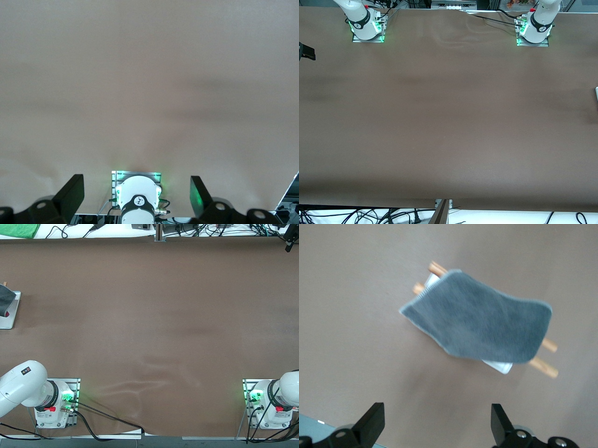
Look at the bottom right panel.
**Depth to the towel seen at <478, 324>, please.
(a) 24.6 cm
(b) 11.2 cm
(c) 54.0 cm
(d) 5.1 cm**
a

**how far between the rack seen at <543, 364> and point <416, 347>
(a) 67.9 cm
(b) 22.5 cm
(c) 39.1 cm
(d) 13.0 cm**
b

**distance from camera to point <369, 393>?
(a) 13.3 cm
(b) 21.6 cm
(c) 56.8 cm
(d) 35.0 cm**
d

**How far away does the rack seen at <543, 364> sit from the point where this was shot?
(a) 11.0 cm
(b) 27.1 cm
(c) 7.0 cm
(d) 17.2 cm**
b

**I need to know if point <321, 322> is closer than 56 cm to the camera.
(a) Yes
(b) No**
a

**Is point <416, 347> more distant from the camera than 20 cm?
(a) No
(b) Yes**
b

